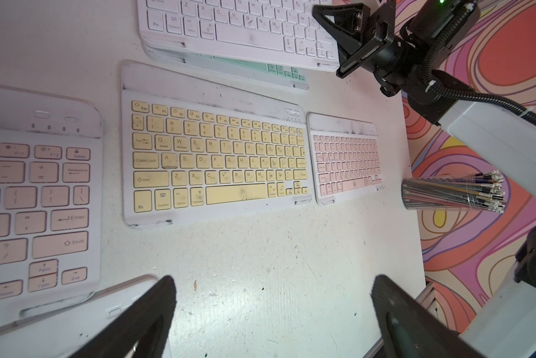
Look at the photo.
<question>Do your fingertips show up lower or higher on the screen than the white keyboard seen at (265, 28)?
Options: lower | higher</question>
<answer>lower</answer>
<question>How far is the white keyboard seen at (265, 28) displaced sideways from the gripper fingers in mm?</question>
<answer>left: 10 millimeters</answer>
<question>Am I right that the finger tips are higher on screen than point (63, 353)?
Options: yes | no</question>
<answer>yes</answer>
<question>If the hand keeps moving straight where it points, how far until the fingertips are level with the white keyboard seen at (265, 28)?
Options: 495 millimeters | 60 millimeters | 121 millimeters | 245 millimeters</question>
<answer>245 millimeters</answer>
